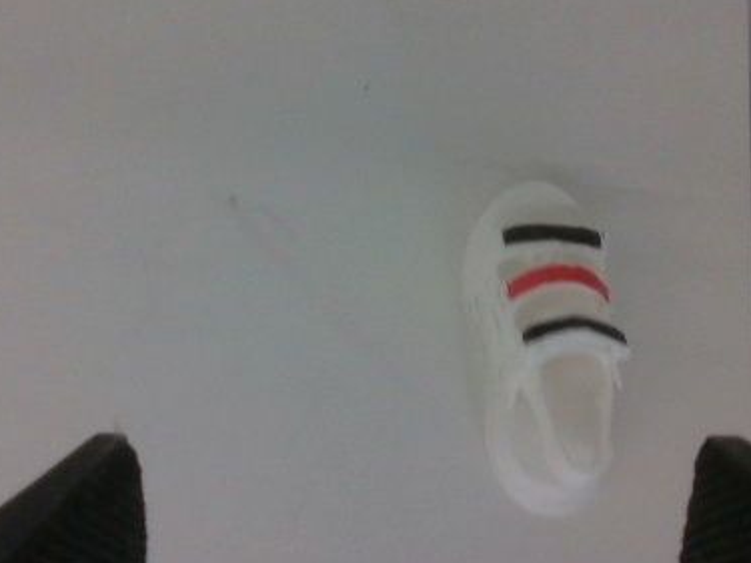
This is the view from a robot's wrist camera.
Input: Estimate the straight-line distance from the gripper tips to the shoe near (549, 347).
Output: 0.259 m
